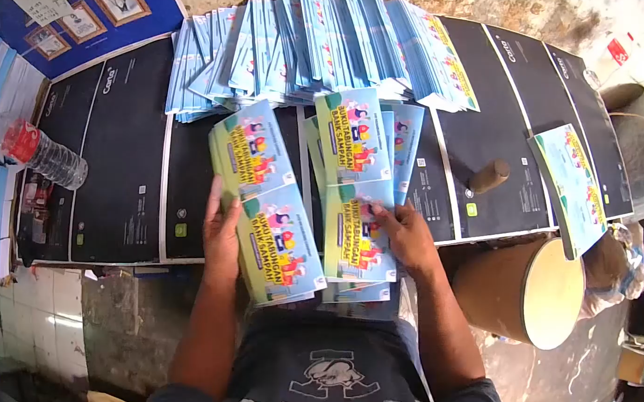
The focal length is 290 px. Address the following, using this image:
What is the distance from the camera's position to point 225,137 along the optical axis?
450mm

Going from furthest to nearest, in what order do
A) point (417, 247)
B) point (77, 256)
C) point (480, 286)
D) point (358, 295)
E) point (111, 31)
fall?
point (480, 286)
point (111, 31)
point (77, 256)
point (358, 295)
point (417, 247)

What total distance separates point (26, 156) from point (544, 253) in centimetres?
138.1

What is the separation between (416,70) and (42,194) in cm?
94.9

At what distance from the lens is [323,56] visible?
51.8 cm

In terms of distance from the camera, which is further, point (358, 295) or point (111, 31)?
point (111, 31)

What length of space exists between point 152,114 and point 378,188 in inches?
20.62

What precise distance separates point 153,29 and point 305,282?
765 mm

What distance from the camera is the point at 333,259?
40.7cm

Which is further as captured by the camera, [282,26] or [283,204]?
[282,26]

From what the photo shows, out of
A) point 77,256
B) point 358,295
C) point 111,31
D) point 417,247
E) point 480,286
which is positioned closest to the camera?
point 417,247

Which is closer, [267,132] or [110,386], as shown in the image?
[267,132]

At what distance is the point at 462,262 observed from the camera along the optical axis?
1.173 metres

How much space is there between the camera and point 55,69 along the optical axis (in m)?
0.566

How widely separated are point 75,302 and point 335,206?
5.685 feet

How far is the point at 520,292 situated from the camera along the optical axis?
71.1 centimetres

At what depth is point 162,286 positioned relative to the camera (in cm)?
120.9

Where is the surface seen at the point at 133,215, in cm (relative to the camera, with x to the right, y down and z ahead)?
(-38.5, 2.6, 50.2)

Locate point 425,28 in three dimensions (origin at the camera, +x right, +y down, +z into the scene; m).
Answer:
(0.266, -0.417, 0.578)

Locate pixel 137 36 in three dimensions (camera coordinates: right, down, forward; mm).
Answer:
(-505, -491, 600)

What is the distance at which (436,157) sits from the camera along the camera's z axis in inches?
21.42

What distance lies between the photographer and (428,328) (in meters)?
0.364

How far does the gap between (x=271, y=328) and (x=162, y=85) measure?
1.977ft
